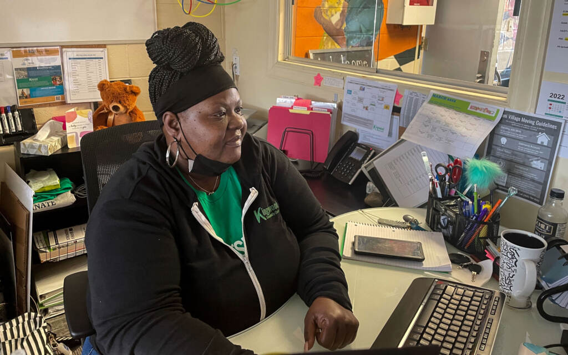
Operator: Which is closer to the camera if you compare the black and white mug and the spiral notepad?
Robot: The black and white mug.
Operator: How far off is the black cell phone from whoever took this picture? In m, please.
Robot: 1.38 m.
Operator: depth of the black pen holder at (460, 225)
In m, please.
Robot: 1.41 m.
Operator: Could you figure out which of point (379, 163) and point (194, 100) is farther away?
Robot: Point (379, 163).
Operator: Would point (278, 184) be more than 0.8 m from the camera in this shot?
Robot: Yes.
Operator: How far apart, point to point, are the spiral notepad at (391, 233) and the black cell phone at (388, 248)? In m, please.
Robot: 0.09 m.
